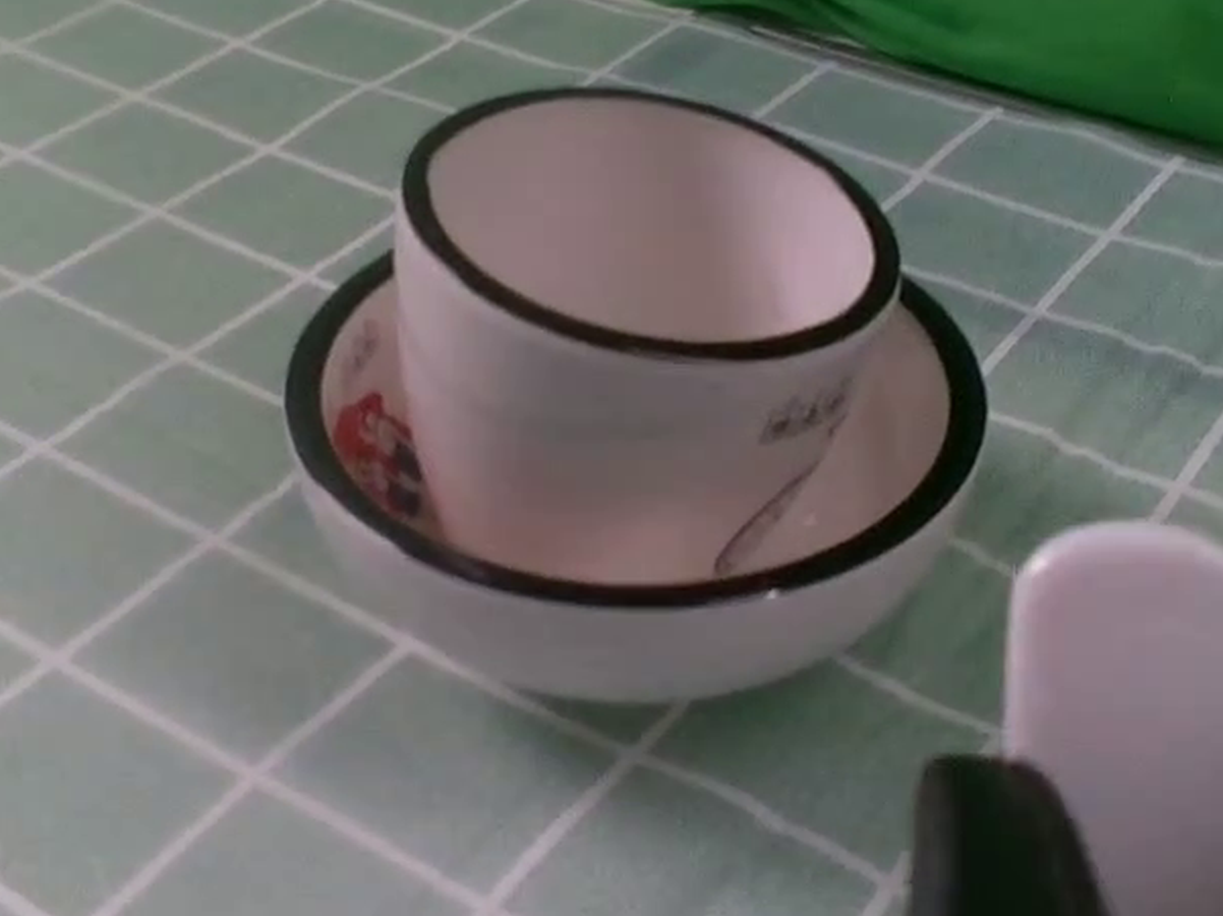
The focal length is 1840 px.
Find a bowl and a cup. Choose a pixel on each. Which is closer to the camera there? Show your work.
Bowl: pixel (562, 636), depth ~ 26.3 cm
Cup: pixel (644, 253), depth ~ 31.2 cm
Depths: 26.3 < 31.2
Answer: bowl
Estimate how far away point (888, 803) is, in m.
0.298
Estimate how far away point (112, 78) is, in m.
0.493
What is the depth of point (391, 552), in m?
0.270
